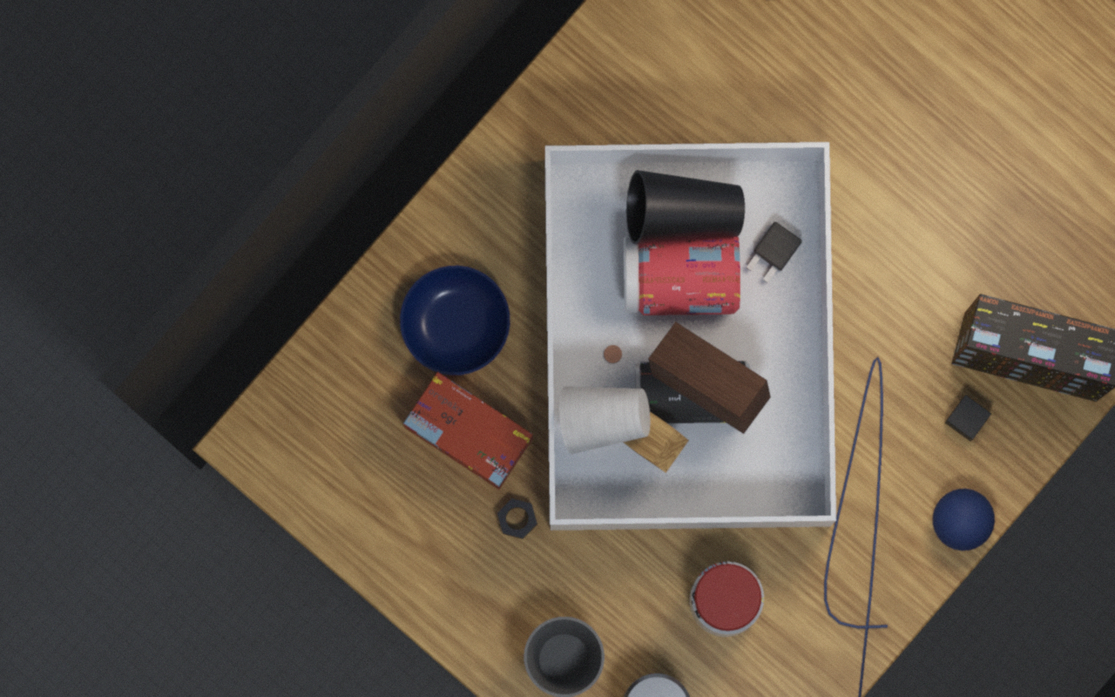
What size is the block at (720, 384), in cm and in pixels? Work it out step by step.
True size ≈ 12.8 cm
Endpoints: (658, 345), (760, 410)
Size in the image = √((760 - 658)² + (410 - 345)²) = 121 px
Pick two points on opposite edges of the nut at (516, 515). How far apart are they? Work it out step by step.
True size ≈ 4.5 cm
Endpoints: (511, 498), (523, 539)
Size in the image = √((523 - 511)² + (539 - 498)²) = 43 px
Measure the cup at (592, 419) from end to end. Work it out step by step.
True size ≈ 9.3 cm
Endpoints: (560, 419), (649, 419)
Size in the image = 649 - 560 = 89 px
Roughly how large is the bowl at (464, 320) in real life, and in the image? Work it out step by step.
True size ≈ 11.8 cm
Endpoints: (400, 320), (510, 320)
Size in the image = 510 - 400 = 110 px
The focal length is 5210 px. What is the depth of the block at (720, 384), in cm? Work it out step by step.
Distance = focal length × true size / size in the image = 5210 × 12.8 / 121 = 551.1 cm
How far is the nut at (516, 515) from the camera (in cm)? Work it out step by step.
Distance = focal length × true size / size in the image = 5210 × 4.5 / 43 = 545.2 cm
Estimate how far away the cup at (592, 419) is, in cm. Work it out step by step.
Distance = focal length × true size / size in the image = 5210 × 9.3 / 89 = 544.4 cm
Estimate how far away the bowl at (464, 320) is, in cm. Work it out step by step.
Distance = focal length × true size / size in the image = 5210 × 11.8 / 110 = 558.9 cm
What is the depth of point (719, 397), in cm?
545.8
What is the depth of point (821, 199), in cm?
558.5
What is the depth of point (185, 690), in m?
6.437
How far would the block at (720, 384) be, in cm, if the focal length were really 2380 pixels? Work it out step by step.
Distance = focal length × true size / size in the image = 2380 × 12.8 / 121 = 251.8 cm
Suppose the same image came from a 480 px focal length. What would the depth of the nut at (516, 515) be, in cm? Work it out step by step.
Distance = focal length × true size / size in the image = 480 × 4.5 / 43 = 50.2 cm
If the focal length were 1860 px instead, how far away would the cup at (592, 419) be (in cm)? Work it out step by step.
Distance = focal length × true size / size in the image = 1860 × 9.3 / 89 = 194.4 cm
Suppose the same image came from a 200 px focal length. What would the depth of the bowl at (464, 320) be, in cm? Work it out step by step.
Distance = focal length × true size / size in the image = 200 × 11.8 / 110 = 21.5 cm
